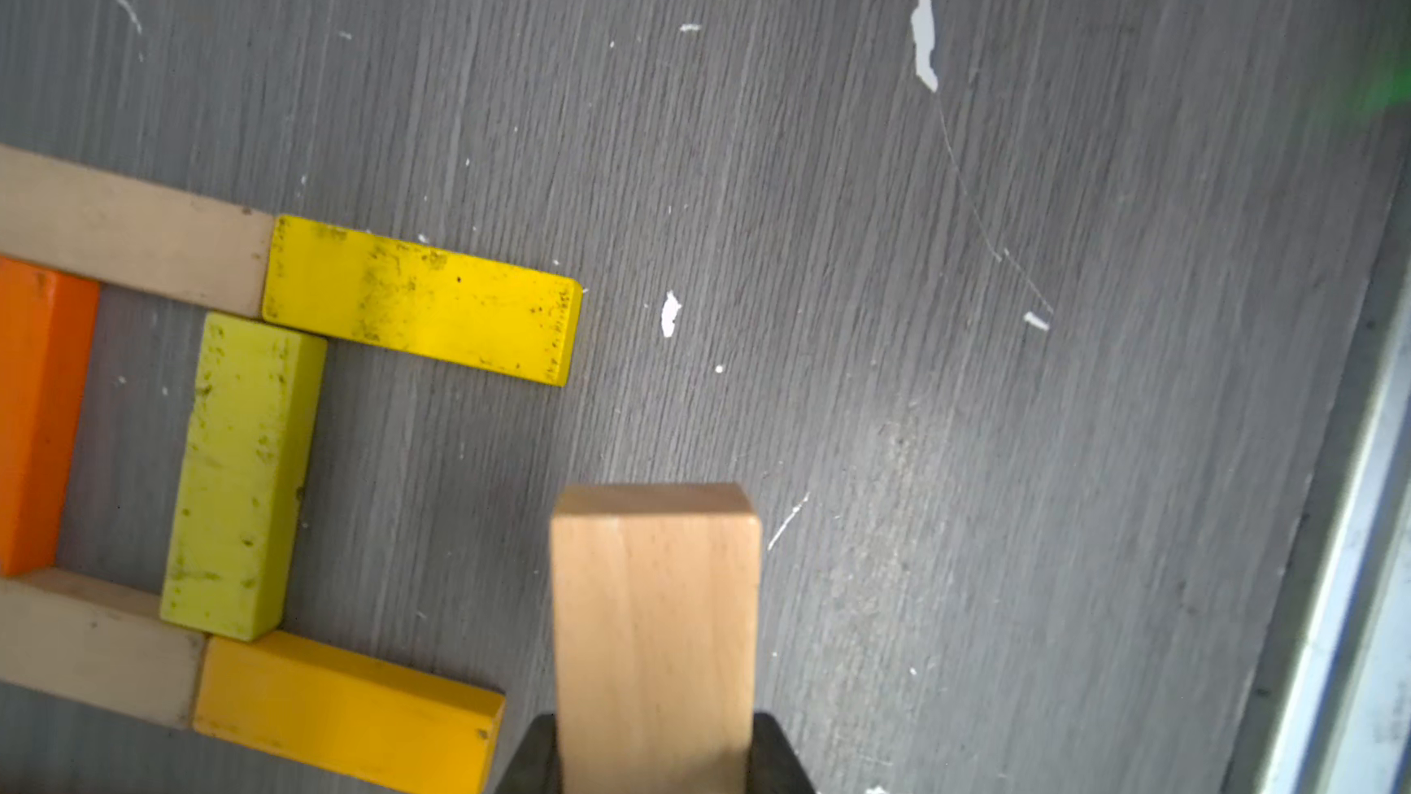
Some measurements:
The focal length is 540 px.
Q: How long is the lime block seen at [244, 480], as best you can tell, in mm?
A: About 88 mm.
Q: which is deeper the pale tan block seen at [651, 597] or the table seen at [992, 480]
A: It's the table.
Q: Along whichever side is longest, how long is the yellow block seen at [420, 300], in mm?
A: Estimated 92 mm.
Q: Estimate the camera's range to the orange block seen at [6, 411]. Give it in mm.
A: 163 mm.
